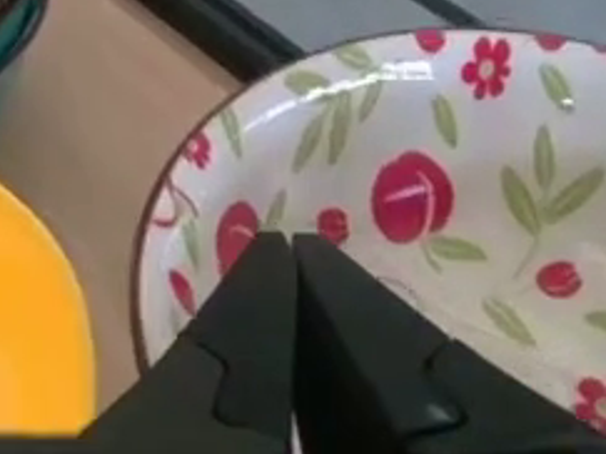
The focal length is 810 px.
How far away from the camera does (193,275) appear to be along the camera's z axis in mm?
140

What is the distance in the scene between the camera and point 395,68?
171mm

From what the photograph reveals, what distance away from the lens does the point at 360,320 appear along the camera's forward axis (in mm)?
82

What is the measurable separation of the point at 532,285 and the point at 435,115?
0.043m

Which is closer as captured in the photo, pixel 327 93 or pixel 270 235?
pixel 270 235

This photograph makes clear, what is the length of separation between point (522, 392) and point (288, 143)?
0.326 ft

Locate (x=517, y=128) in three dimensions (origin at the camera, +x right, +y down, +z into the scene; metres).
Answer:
(0.045, -0.021, 0.178)

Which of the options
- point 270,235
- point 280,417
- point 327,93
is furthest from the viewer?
point 327,93

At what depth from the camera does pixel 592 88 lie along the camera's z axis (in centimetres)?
17.2

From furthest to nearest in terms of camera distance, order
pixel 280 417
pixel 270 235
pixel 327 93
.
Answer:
pixel 327 93, pixel 270 235, pixel 280 417

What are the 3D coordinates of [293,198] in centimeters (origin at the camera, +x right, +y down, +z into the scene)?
(-0.2, -0.6, 16.8)

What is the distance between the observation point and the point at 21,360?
193mm

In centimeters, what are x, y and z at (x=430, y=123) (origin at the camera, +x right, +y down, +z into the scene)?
(2.7, -2.2, 17.7)

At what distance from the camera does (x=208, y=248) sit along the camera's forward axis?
14.6cm

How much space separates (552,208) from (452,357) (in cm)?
11.5

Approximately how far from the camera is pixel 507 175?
181 millimetres

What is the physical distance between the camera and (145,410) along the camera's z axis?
6.2 cm

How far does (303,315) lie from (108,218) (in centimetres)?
19.8

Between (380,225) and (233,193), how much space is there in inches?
1.61

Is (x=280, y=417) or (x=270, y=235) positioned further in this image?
(x=270, y=235)

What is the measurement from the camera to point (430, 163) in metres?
0.179

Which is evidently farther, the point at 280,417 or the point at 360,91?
the point at 360,91
